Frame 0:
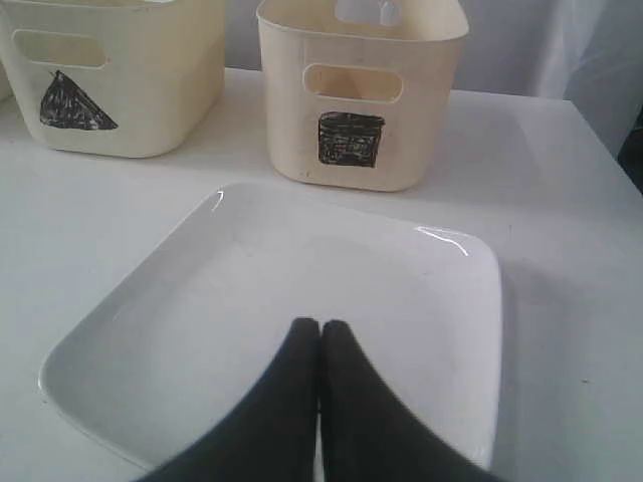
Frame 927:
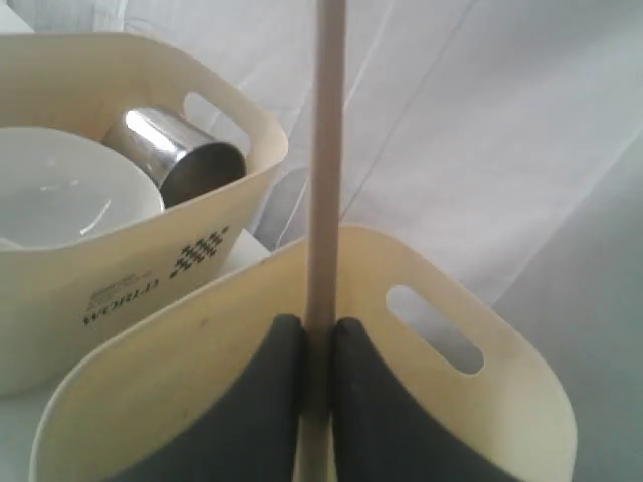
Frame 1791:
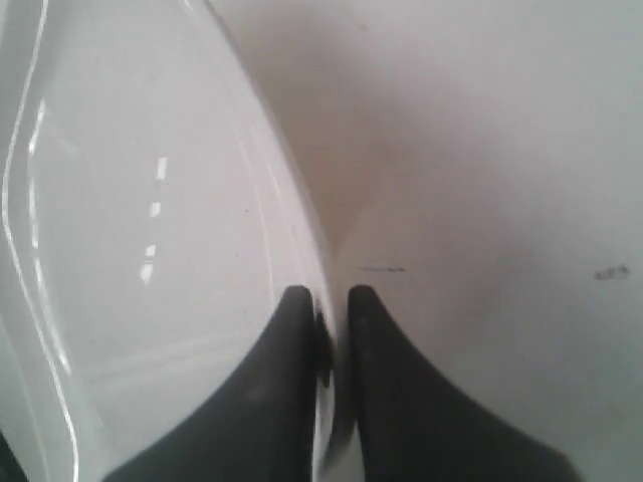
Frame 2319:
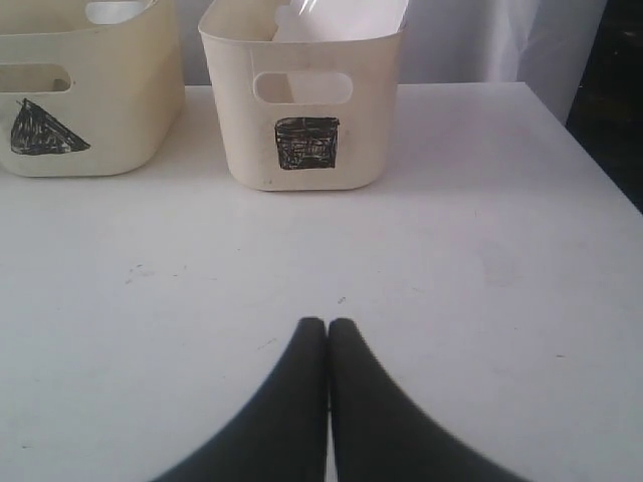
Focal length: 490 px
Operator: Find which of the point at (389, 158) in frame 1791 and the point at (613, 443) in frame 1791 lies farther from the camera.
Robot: the point at (389, 158) in frame 1791
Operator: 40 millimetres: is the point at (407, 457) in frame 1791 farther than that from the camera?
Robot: yes
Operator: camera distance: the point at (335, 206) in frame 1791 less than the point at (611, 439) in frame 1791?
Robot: no
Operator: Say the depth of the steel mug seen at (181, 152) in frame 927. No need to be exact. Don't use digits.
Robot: three hundred sixty-four millimetres
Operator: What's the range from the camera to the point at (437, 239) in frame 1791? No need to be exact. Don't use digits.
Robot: one hundred forty-eight millimetres
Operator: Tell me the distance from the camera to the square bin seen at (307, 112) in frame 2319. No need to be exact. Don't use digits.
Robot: four hundred thirty-one millimetres
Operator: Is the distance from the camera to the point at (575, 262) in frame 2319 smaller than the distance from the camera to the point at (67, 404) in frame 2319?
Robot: no
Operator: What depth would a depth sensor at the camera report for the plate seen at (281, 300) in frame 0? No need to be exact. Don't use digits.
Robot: three hundred fifty-five millimetres
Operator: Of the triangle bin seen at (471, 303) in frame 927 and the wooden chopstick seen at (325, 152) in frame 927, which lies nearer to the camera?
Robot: the wooden chopstick
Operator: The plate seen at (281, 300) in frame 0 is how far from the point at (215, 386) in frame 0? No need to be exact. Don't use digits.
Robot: eighty millimetres
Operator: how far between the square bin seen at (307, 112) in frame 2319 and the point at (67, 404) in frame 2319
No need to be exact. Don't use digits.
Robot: two hundred eighty-one millimetres
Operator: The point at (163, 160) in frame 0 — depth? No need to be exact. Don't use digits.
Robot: five hundred eighteen millimetres
